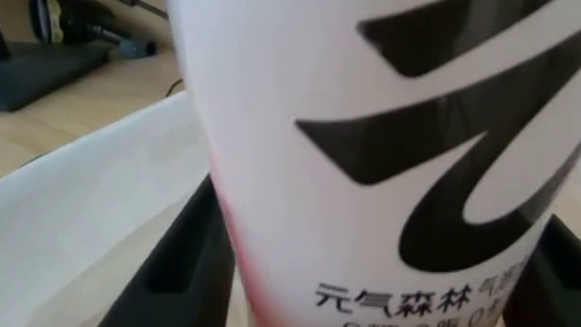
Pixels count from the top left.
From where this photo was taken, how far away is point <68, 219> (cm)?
Approximately 13.1 cm.
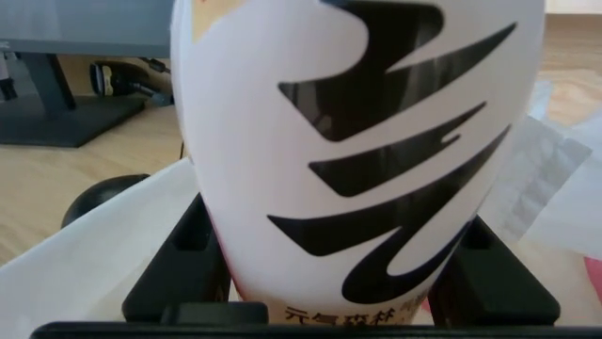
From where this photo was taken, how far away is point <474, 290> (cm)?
Approximately 6.8 cm.
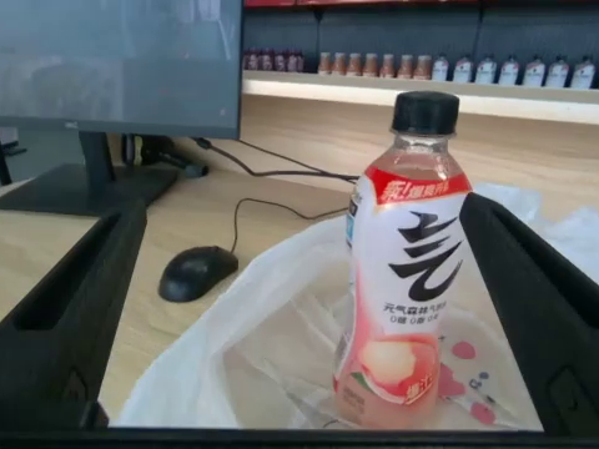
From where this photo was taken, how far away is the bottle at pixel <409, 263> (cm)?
Approximately 19.6 cm.
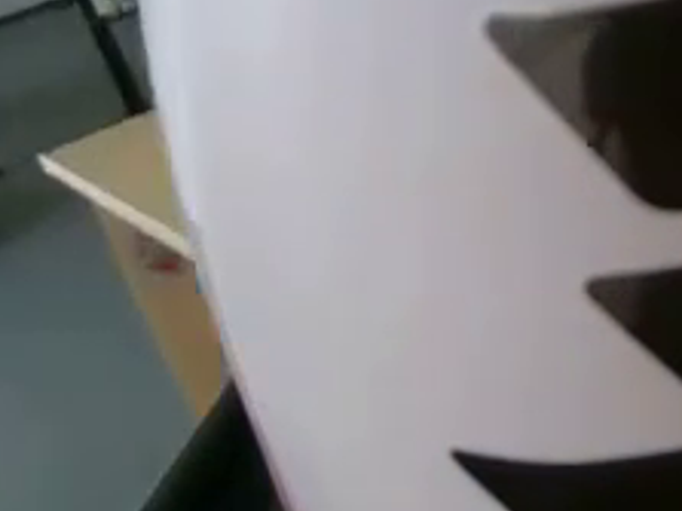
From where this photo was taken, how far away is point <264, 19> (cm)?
Approximately 5.2 cm.
